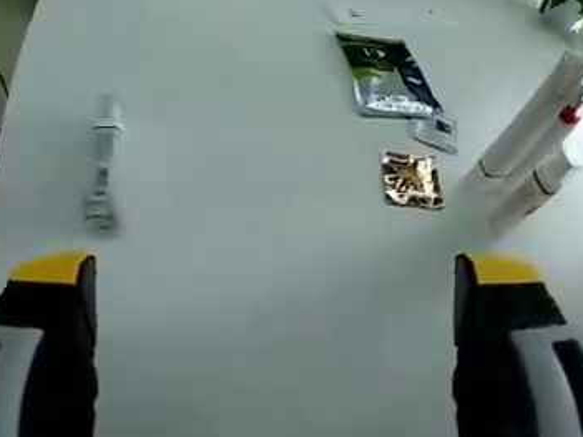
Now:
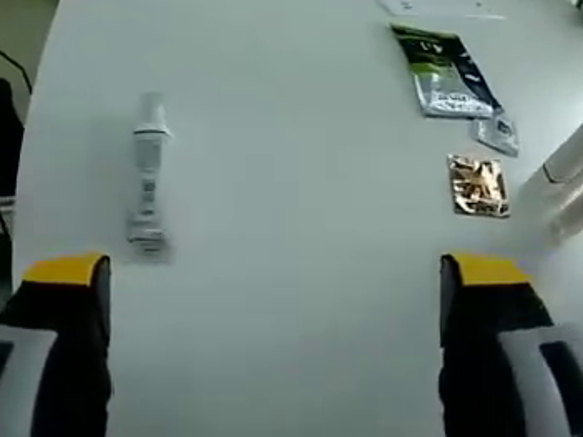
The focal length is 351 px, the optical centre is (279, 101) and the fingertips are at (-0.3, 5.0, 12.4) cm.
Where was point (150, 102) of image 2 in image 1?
[107, 102]
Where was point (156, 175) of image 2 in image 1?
[110, 164]
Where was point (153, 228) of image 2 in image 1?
[105, 207]
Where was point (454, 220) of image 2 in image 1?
[385, 211]
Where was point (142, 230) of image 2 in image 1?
[95, 208]
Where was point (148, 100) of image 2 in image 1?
[106, 100]
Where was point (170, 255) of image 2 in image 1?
[120, 231]
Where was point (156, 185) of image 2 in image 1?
[110, 171]
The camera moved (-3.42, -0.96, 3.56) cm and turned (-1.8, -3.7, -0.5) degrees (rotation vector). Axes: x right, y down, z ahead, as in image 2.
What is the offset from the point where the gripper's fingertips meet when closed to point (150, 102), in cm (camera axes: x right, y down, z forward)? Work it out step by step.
Match in image 1: (107, 102)
Lens distortion: too large to triangulate
Estimated depth ≈ 26.5 cm
Right of the camera ≈ -10.2 cm
Down from the camera ≈ 0.1 cm
From the fingertips = (right, down, depth) − fingertips = (-10.2, 0.1, 26.5) − (-0.3, 5.0, 12.4) = (-9.9, -4.9, 14.1) cm
Between the fingers? no
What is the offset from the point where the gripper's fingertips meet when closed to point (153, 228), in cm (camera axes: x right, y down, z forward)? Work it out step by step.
Match in image 1: (105, 207)
Lens distortion: too large to triangulate
Estimated depth ≈ 19.7 cm
Right of the camera ≈ -7.8 cm
Down from the camera ≈ 7.9 cm
From the fingertips = (right, down, depth) − fingertips = (-7.8, 7.9, 19.7) − (-0.3, 5.0, 12.4) = (-7.5, 2.9, 7.3) cm
Between the fingers? no
